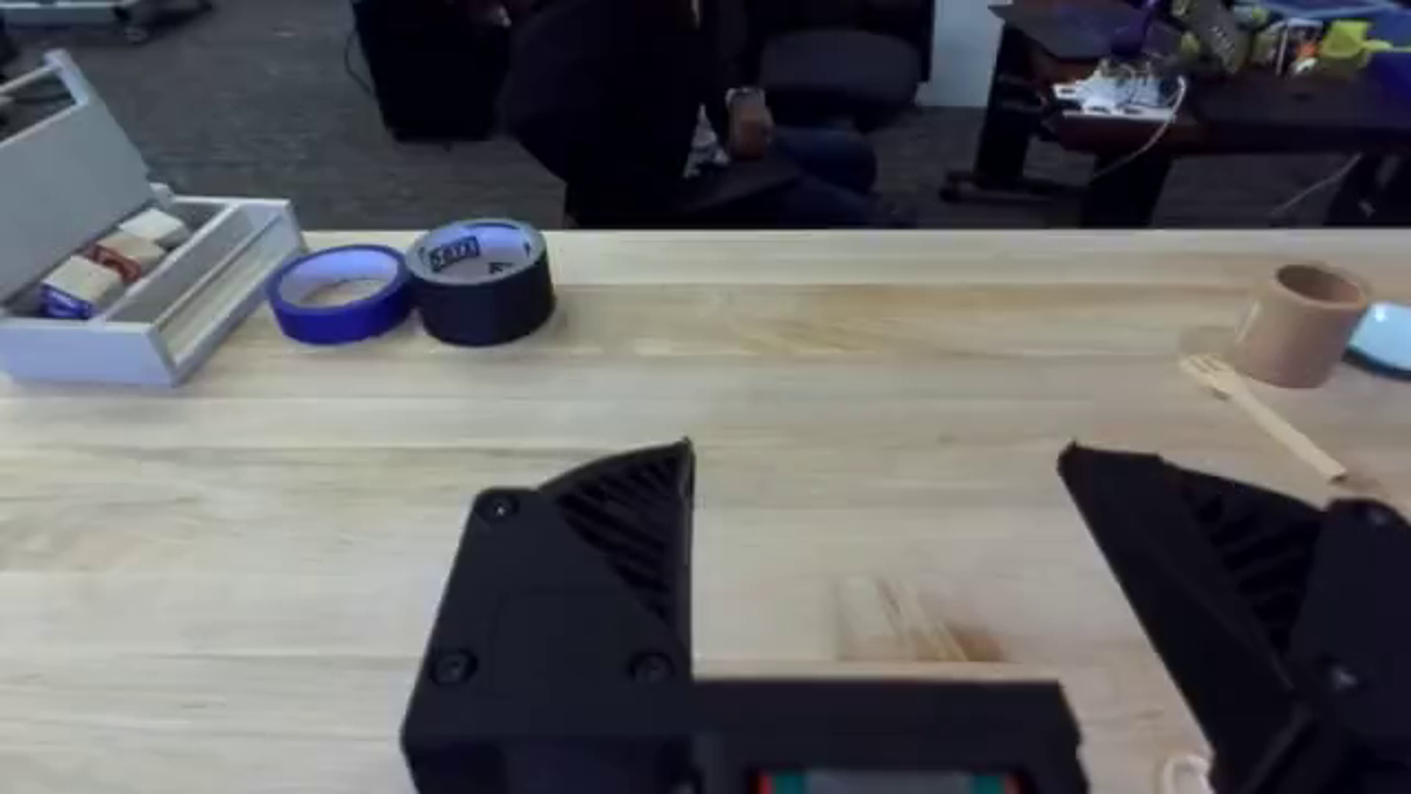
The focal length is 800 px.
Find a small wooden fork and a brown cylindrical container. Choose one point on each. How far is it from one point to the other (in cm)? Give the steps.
Small wooden fork: at (1213, 373), depth ≈ 50.4 cm
Brown cylindrical container: at (1310, 305), depth ≈ 46.5 cm
Gap across the image ≈ 4.9 cm
Depth gap = 50.4 - 46.5 = 3.9 cm
Total distance = √(gap across the image² + depth gap²) = √(4.9² + 3.9²) = 6.3 cm
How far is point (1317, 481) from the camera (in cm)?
43.4
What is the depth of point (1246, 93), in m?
1.184
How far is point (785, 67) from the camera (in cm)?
205.1
